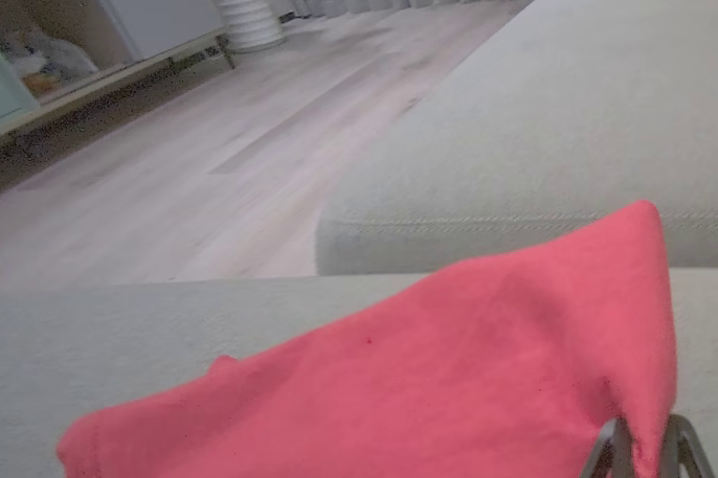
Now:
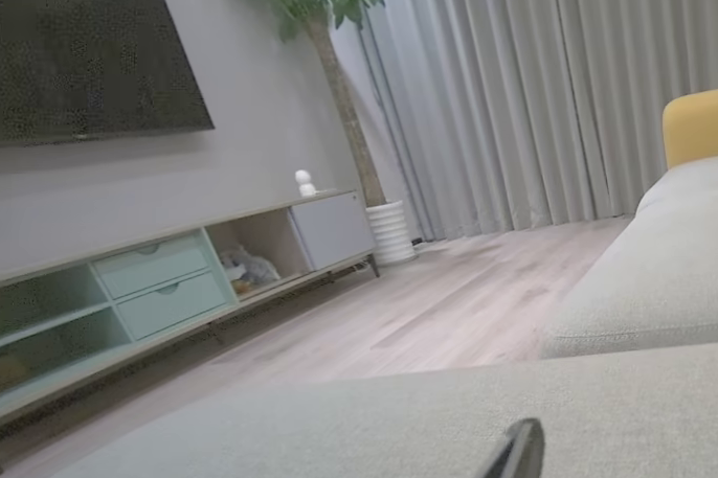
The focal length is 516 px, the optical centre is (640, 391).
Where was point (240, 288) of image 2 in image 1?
[41, 85]
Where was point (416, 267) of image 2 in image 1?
[282, 55]
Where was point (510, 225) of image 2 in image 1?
[405, 0]
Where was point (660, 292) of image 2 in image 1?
[482, 158]
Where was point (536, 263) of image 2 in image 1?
[429, 58]
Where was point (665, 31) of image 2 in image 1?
out of view
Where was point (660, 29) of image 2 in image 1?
out of view
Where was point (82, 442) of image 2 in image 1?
out of view
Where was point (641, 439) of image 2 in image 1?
out of view
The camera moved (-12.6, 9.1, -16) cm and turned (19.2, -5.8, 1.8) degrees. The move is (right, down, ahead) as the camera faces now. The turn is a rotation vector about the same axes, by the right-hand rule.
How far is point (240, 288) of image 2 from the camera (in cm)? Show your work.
Match in image 1: (41, 85)
Lens distortion: too large to triangulate
Depth: about 224.1 cm
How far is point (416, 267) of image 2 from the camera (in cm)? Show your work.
Match in image 1: (282, 55)
Lens distortion: too large to triangulate
Depth: about 302.1 cm
